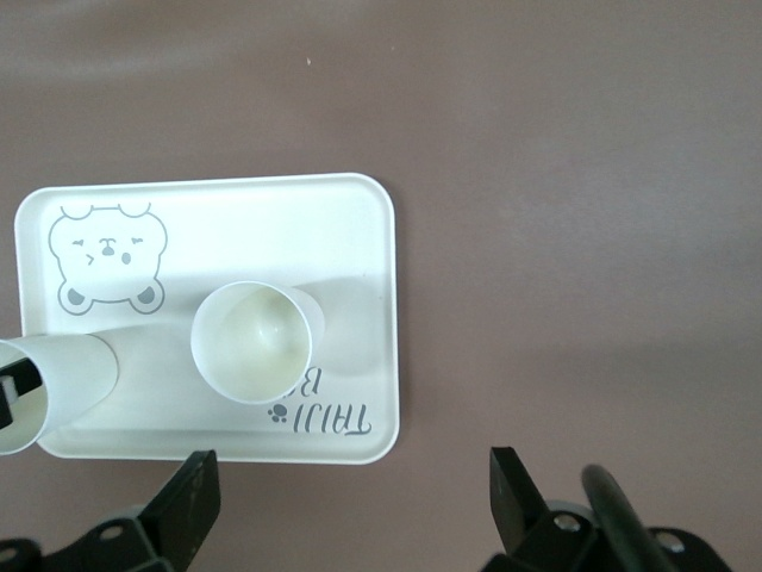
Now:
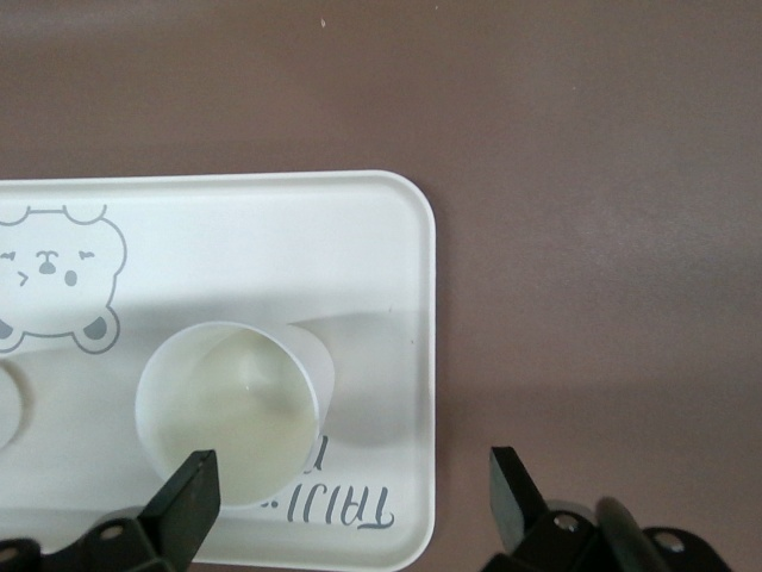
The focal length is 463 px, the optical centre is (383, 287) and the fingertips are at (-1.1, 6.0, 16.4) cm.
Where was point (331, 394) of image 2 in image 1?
[322, 337]
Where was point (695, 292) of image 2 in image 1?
[586, 256]
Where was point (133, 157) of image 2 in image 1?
[169, 166]
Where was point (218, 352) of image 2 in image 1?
[240, 306]
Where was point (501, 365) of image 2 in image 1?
[446, 314]
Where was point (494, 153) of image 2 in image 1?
[437, 156]
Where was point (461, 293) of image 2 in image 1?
[415, 261]
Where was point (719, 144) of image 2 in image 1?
[601, 146]
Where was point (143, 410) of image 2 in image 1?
[197, 347]
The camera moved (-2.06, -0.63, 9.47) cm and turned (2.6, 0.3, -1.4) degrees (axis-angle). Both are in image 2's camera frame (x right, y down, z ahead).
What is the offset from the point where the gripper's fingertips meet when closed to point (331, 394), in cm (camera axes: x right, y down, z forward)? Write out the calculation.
In image 1: (322, 337)
Lens distortion: small
Without the rotation = (322, 337) rotated by (-2.6, -0.3, 1.4) degrees = (318, 357)
Parallax in y = 357 - 394 = -37 px
Pixels from centre = 357 - 287 = 70 px
Depth = (focal length * move down - pixels from centre * move ahead) / parallax = (463 * (-0.63) - 70 * 9.47) / (-37) = (-291.69 - 662.9) / (-37) = -954.59 / (-37) = 25.8 cm
Right of the camera = (x - centre x) * depth / focal length = (331 - 383) * 25.8 / 463 = -2.9 cm
Down from the camera = (y - centre y) * depth / focal length = (394 - 287) * 25.8 / 463 = 6.0 cm
From the fingertips = (right, down, depth) - fingertips = (-2.9, 6.0, 25.8) - (-1.1, 6.0, 16.4) = (-1.8, 0.0, 9.4) cm
Would closing now pinch that exact spot? no
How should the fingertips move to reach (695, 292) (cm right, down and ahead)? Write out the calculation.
In image 1: (586, 256)
Lens distortion: small
Without the rotation = (586, 256) rotated by (-2.6, -0.3, 1.4) degrees = (583, 282)
Parallax in x = 583 - 695 = -112 px
Pixels from centre = 583 - 383 = 200 px
Depth = (focal length * move right - pixels from centre * move ahead) / parallax = (463 * (-2.06) - 200 * 9.47) / (-112) = (-953.78 - 1894) / (-112) = -2847.78 / (-112) = 25.4 cm
Right of the camera ≈ 17.4 cm
Down from the camera ≈ 0.3 cm
From the fingertips = (right, down, depth) - fingertips = (17.4, 0.3, 25.4) - (-1.1, 6.0, 16.4) = (18.5, -5.7, 9.0) cm
Would closing now pinch that exact spot? no
